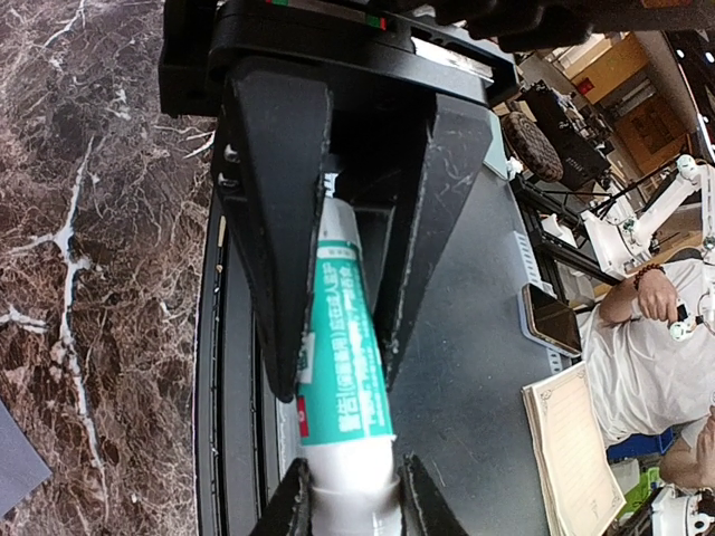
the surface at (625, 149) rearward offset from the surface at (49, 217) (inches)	150.5
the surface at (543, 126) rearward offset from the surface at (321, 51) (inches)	109.6
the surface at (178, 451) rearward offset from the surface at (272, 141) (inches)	5.5
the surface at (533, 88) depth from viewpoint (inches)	117.4
